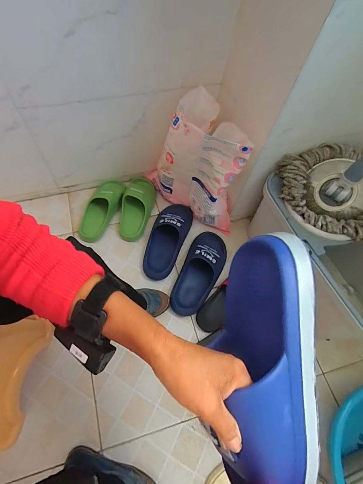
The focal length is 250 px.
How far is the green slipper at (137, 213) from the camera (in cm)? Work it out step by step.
Edges: (146, 178), (123, 240)
True size across the line of sight ≈ 22.1 cm
Apparent size = √((146 − 123)² + (240 − 178)²) = 66 px
Depth = focal length × true size / apparent size = 250 × 22.1 / 66 = 83.7 cm
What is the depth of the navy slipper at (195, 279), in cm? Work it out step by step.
Edges: (216, 234), (181, 316)
True size across the line of sight ≈ 27.0 cm
Apparent size = √((216 − 181)² + (316 − 234)²) = 89 px
Depth = focal length × true size / apparent size = 250 × 27.0 / 89 = 75.8 cm
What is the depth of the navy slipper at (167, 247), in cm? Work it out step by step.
Edges: (182, 204), (149, 279)
True size across the line of sight ≈ 26.2 cm
Apparent size = √((182 − 149)² + (279 − 204)²) = 82 px
Depth = focal length × true size / apparent size = 250 × 26.2 / 82 = 79.9 cm
